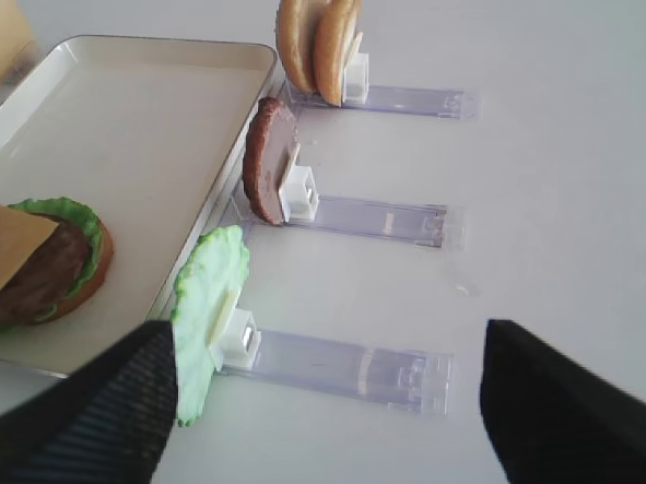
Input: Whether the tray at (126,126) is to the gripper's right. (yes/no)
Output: No.
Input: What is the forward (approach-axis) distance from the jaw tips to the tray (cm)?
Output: 36 cm.
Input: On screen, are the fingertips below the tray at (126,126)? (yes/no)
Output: Yes.
